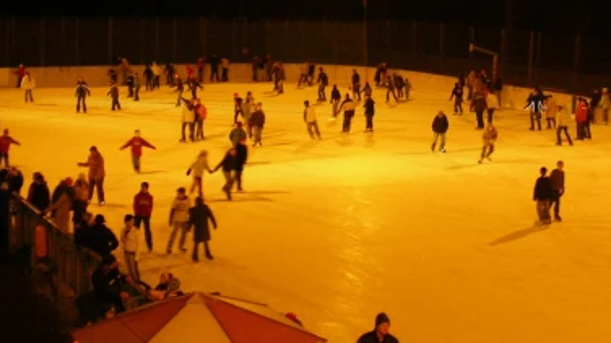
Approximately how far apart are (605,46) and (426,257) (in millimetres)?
35254

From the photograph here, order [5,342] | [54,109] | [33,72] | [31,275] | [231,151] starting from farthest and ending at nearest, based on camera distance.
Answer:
[33,72] → [54,109] → [231,151] → [31,275] → [5,342]

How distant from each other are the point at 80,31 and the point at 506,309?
40941mm

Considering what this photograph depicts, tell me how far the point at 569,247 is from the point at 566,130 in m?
12.5

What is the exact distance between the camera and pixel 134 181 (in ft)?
84.1

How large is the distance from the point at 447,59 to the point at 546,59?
425cm

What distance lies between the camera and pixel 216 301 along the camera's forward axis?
10.7m

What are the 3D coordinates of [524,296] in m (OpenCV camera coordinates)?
(3.10, 1.77, 16.84)

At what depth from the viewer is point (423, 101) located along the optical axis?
4333 cm

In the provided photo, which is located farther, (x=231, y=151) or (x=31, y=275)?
(x=231, y=151)

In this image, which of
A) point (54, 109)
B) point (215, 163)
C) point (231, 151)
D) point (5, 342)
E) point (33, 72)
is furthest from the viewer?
point (33, 72)

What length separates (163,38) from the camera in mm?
56318

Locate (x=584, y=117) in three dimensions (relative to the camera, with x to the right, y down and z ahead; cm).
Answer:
(769, -148, 3267)

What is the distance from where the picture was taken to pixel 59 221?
1846 centimetres

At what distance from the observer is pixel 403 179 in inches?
1036

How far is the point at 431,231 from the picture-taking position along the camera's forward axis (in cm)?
2109

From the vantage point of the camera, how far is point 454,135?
33674 mm

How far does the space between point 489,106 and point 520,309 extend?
1801 cm

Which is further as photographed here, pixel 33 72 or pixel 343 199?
pixel 33 72

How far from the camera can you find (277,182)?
2570 cm

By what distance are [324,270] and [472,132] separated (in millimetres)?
17139

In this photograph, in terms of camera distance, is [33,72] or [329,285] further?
[33,72]

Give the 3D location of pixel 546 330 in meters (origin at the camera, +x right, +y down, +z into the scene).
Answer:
(3.08, 2.03, 15.18)
